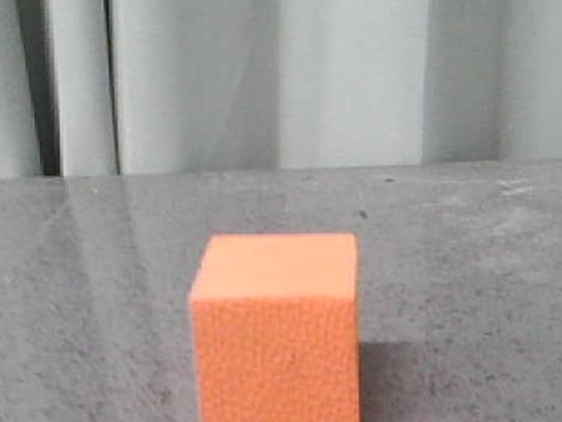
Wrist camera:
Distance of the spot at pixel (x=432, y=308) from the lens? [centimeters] 43.2
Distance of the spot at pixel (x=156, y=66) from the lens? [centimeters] 65.8
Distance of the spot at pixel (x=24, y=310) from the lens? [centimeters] 45.5
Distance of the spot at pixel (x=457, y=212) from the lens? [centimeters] 56.6
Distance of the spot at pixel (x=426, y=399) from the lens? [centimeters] 35.3
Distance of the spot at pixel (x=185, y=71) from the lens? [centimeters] 66.5
